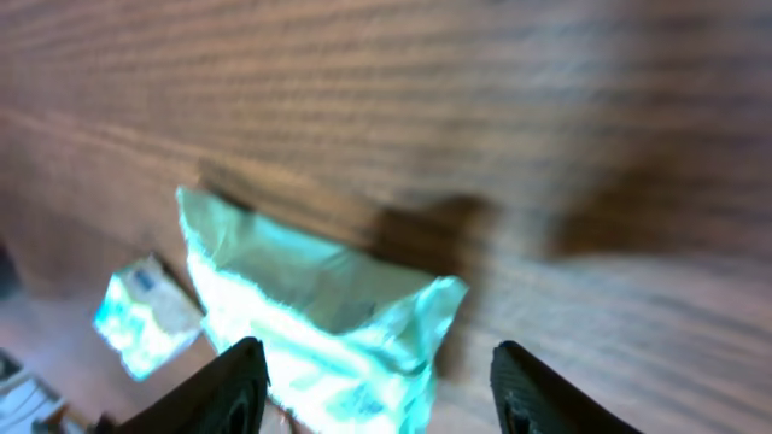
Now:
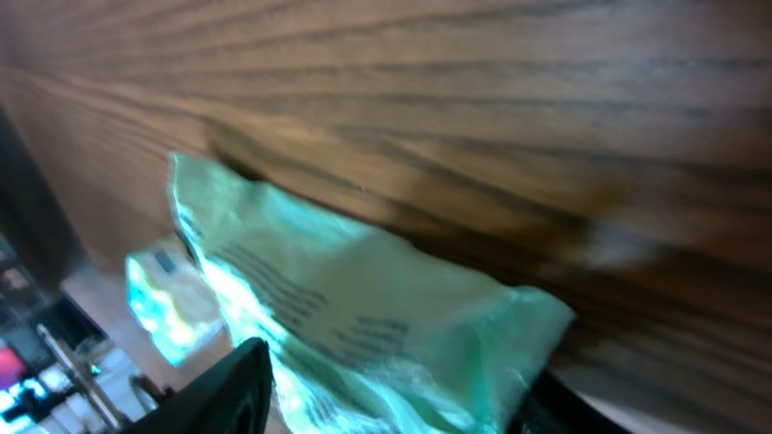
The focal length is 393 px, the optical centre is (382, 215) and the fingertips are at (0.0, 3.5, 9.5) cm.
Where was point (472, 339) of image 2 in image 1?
[412, 313]
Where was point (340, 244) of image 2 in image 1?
[320, 257]
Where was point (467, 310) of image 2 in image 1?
[409, 296]
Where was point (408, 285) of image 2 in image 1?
[370, 284]
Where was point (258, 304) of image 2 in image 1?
[265, 300]
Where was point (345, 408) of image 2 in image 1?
[326, 373]
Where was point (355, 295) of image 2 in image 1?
[333, 293]
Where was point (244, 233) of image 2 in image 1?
[243, 251]
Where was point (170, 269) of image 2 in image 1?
[151, 285]
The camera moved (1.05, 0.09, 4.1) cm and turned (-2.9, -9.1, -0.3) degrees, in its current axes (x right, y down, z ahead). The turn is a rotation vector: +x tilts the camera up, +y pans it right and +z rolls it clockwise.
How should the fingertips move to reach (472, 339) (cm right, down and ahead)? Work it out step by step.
Match in image 1: (412, 313)
Lens distortion: small
Corrected for the turn = (412, 313) rotated by (2.9, 9.1, 0.3) degrees = (475, 295)
Shift in y = 295 - 339 = -44 px
Pixels from centre = 295 - 215 = 80 px
Depth = (focal length * move down - pixels from centre * move ahead) / shift = (393 * 0.09 - 80 * 4.1) / (-44) = (35.37 - 328) / (-44) = -292.63 / (-44) = 6.7 cm
Right of the camera = (x - centre x) * depth / focal length = (472 - 382) * 6.7 / 393 = 1.5 cm
Down from the camera = (y - centre y) * depth / focal length = (339 - 215) * 6.7 / 393 = 2.1 cm
Offset = (right, down, depth) - fingertips = (1.5, 2.1, 6.7) - (0.0, 3.5, 9.5) = (1.5, -1.4, -2.8) cm
Would closing now pinch that exact spot? no
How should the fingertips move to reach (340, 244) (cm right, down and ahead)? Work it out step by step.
Match in image 1: (320, 257)
Lens distortion: small
Corrected for the turn = (320, 257) rotated by (2.9, 9.1, 0.3) degrees = (383, 236)
Shift in x = 383 - 340 = 43 px
Pixels from centre = 383 - 382 = 1 px
Depth = (focal length * move right - pixels from centre * move ahead) / shift = (393 * 1.05 - 1 * 4.1) / 43 = (412.65 - 4.1) / 43 = 408.55 / 43 = 9.5 cm
Right of the camera = (x - centre x) * depth / focal length = (340 - 382) * 9.5 / 393 = -1.0 cm
Down from the camera = (y - centre y) * depth / focal length = (244 - 215) * 9.5 / 393 = 0.7 cm
Offset = (right, down, depth) - fingertips = (-1.0, 0.7, 9.5) - (0.0, 3.5, 9.5) = (-1.0, -2.8, 0.0) cm
Would closing now pinch that exact spot? no
